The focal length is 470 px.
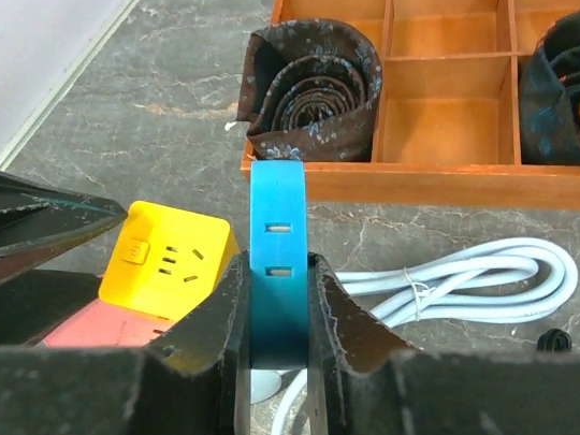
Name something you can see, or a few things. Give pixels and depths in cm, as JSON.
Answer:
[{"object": "blue plug", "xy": [277, 212], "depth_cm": 13.4}]

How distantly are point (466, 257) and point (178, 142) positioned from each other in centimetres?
24.9

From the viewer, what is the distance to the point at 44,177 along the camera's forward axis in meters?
0.414

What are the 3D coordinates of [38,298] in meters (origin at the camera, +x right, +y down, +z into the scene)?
(-0.146, 0.047, 0.267)

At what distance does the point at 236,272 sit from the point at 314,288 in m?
0.023

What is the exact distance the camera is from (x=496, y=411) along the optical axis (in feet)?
0.106

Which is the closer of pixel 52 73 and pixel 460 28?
pixel 460 28

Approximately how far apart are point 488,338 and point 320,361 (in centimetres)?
24.4

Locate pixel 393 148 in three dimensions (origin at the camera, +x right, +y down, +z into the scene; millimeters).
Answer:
(76, -51, 341)

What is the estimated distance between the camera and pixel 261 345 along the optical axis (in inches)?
4.91

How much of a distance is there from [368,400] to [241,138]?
0.349 meters

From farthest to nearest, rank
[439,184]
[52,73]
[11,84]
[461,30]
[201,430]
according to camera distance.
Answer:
1. [52,73]
2. [11,84]
3. [461,30]
4. [439,184]
5. [201,430]

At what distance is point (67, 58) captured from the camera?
49.0 cm

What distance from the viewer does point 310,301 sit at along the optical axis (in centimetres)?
10.5

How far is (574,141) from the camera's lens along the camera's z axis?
0.803 ft

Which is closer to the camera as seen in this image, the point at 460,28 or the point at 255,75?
the point at 255,75

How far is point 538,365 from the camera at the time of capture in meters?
0.034

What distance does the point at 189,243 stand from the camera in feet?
0.827
